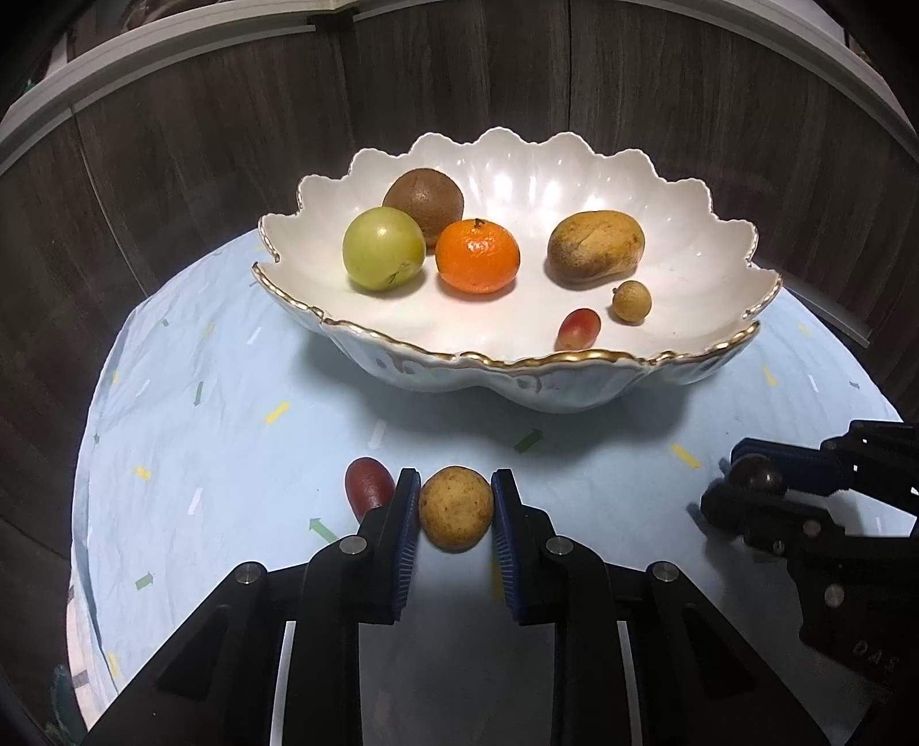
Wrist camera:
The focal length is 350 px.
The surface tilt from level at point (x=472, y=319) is 1°.
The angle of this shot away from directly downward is 41°.
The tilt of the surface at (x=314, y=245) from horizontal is 55°.
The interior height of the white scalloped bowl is 0.060 metres.
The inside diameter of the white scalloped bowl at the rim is 0.272 metres.
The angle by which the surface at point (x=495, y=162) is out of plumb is 42°.
